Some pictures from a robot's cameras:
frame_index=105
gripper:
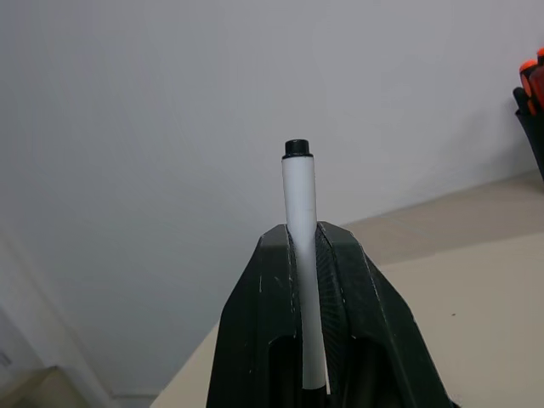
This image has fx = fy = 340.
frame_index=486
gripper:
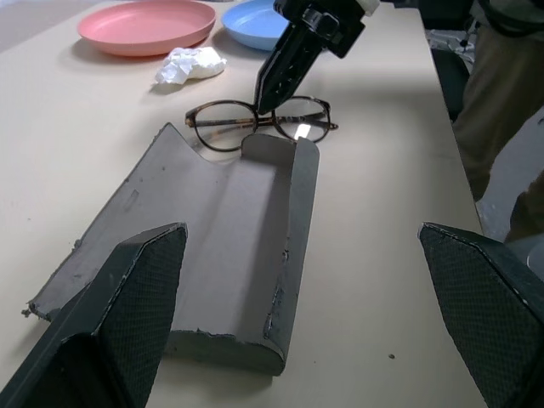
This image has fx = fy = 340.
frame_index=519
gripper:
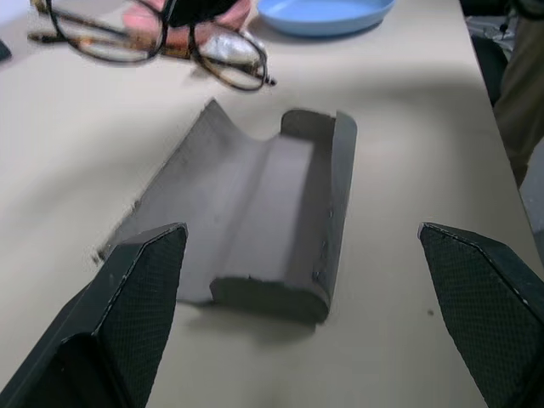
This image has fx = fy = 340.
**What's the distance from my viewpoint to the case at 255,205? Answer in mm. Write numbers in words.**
Two hundred thirty-six millimetres.

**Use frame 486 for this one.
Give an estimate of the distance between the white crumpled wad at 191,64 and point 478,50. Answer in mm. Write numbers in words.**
Seven hundred forty-eight millimetres.

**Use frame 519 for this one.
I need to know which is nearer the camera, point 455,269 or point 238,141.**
Point 455,269.

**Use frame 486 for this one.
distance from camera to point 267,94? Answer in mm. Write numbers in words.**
Two hundred seventy-one millimetres.

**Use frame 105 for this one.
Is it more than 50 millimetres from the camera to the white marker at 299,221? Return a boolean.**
True

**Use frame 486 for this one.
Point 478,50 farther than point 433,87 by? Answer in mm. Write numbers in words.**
Four hundred thirty-nine millimetres.

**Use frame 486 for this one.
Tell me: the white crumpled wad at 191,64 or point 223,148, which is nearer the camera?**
Point 223,148.

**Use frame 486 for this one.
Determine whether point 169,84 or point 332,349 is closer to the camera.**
Point 332,349.

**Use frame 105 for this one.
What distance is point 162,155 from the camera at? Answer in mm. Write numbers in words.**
Seven hundred fifty-five millimetres.

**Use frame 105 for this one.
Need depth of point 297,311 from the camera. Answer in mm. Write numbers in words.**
Sixty-four millimetres.

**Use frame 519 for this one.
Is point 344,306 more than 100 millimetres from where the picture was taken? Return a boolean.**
True

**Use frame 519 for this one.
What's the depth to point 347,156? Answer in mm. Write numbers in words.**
Two hundred twenty-two millimetres.

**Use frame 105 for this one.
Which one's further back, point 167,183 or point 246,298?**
Point 167,183.

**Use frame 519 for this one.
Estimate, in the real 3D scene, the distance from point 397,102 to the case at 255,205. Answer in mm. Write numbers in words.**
One hundred seventy-seven millimetres.

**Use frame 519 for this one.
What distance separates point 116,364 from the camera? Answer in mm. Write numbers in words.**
Sixty millimetres.

